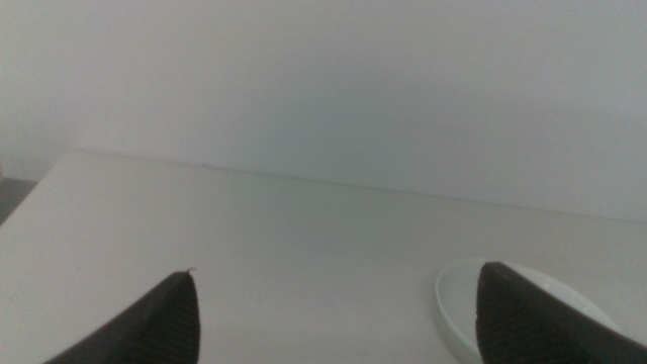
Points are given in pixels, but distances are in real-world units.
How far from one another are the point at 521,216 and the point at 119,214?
0.590m

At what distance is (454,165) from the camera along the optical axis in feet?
2.292

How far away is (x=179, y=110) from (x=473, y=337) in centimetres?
44.4

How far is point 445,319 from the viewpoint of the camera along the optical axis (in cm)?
46.1

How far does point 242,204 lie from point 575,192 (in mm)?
548

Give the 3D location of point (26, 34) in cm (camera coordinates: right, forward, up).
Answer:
(-34.7, 53.7, 17.3)

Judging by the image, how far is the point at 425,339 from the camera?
0.441m

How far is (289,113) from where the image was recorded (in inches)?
24.60

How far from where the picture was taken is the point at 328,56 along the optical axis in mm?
596

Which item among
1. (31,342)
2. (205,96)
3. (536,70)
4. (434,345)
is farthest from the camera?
(536,70)

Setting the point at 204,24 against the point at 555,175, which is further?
the point at 555,175

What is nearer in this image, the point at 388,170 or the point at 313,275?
the point at 313,275

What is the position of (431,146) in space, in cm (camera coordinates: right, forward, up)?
(16.0, 67.7, 5.4)

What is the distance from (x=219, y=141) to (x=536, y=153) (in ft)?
1.570

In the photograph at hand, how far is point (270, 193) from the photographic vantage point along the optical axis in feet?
2.087

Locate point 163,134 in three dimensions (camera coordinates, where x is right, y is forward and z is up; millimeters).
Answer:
(-214, 615, 64)

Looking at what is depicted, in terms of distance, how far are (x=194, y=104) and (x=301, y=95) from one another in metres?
0.141

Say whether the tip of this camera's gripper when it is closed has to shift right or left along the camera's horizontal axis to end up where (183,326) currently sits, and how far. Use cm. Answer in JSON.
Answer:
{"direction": "left", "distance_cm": 3.6}

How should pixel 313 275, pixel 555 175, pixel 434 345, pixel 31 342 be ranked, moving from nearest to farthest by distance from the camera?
1. pixel 31 342
2. pixel 434 345
3. pixel 313 275
4. pixel 555 175

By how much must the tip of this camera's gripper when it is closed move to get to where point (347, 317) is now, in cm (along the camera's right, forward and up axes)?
(1.9, 32.3, -10.0)

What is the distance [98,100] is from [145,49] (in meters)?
0.092

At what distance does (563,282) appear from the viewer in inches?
23.15

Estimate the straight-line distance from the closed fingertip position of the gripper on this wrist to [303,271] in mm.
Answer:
383

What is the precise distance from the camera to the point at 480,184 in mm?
723

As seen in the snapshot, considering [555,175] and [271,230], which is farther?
[555,175]

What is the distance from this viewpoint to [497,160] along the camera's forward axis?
70.6 cm

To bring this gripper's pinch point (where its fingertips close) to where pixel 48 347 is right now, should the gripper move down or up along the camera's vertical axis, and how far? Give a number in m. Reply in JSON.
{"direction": "down", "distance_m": 0.095}
